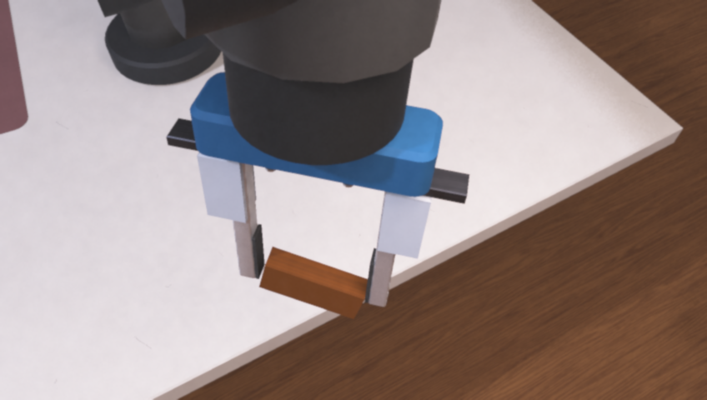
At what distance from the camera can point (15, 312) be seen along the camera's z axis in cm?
55.9

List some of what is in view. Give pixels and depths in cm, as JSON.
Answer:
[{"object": "block", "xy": [313, 282], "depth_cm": 32.1}]

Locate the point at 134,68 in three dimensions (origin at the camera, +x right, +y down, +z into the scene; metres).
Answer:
(-0.262, -0.157, 0.713)

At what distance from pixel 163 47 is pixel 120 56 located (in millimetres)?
52

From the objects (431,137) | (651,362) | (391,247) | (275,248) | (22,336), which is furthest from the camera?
(651,362)

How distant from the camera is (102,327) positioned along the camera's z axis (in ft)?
1.806

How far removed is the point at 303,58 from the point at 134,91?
0.615 m

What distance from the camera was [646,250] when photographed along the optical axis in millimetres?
1321

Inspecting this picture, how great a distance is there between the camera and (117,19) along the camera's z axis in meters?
0.755

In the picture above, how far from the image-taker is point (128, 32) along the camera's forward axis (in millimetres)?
719

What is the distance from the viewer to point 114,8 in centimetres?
65.1

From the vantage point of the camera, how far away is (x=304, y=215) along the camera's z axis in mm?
622

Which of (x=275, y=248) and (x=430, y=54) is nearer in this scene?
(x=275, y=248)

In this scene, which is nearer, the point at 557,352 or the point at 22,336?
the point at 22,336

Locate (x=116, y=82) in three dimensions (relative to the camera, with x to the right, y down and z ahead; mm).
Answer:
(-294, -146, 739)

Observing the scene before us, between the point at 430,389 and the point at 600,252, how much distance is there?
501 millimetres

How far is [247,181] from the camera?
0.909ft

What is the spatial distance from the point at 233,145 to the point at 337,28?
9.1 centimetres
